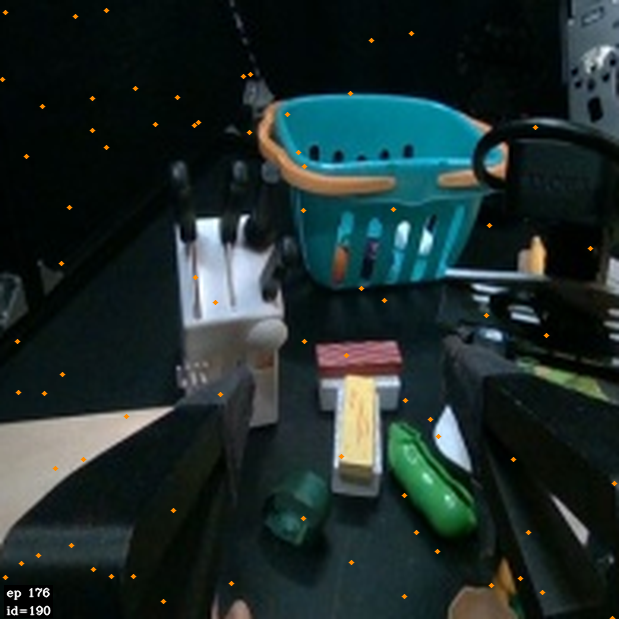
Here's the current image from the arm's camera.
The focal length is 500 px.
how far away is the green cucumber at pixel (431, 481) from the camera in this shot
34.0 cm.

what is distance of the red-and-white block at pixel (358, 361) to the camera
40.8 cm.

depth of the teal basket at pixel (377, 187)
46.0 cm.

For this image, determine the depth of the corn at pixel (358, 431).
36.2 cm.

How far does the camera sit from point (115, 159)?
57.9 cm.

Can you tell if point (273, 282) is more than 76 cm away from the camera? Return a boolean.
False

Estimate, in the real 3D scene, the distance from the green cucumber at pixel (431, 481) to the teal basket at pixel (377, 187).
21.4 cm.

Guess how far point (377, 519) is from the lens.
34.5 cm.

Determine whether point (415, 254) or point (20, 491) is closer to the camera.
Point (20, 491).

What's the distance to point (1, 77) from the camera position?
42.9 cm.

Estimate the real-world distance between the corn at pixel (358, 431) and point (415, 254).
20.7 cm.

